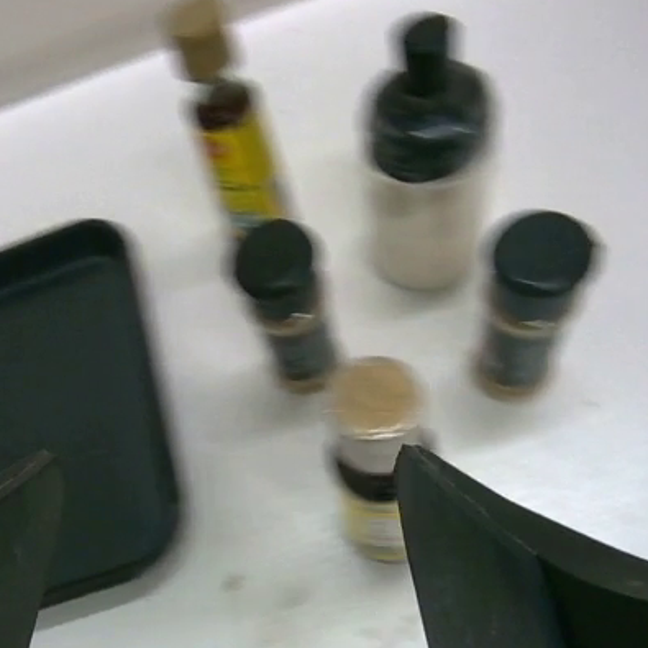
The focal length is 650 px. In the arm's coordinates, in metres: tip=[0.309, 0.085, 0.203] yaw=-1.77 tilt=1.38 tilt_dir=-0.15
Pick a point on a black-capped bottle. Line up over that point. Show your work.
Black-capped bottle: at (276, 276)
Spot straight below the gripper: (336, 602)
Gap right in the image ≈ -0.002 m
Gap up in the image ≈ 0.113 m
Image right, in the arm's axes = (cos(yaw), sin(yaw)) = (cos(-1.77), sin(-1.77)) = (-0.198, -0.980)
Image up, in the arm's axes = (-sin(yaw), cos(yaw)) = (0.980, -0.198)
Move = gap right · image right + gap up · image up = -0.002 · (-0.198, -0.980) + 0.113 · (0.980, -0.198) = (0.111, -0.020) m
Goal = tip + move = (0.309, 0.085) + (0.111, -0.020) = (0.420, 0.065) m
Length of the move = √(0.111² + (-0.020)²) = 0.113 m
Lined up before the move (within 0.02 m)? 0.113 ≥ 0.02, so no
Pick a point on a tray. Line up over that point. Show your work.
Tray: at (7, 358)
Spot straight below the gripper: (336, 602)
Gap right in the image ≈ -0.201 m
Gap up in the image ≈ 0.159 m
Image right, in the arm's axes = (cos(yaw), sin(yaw)) = (cos(-1.77), sin(-1.77)) = (-0.198, -0.980)
Image up, in the arm's axes = (-sin(yaw), cos(yaw)) = (0.980, -0.198)
Move = gap right · image right + gap up · image up = -0.201 · (-0.198, -0.980) + 0.159 · (0.980, -0.198) = (0.196, 0.165) m
Goal = tip + move = (0.309, 0.085) + (0.196, 0.165) = (0.505, 0.250) m
Length of the move = √(0.196² + 0.165²) = 0.256 m
Lined up before the move (within 0.02 m)? 0.256 ≥ 0.02, so no
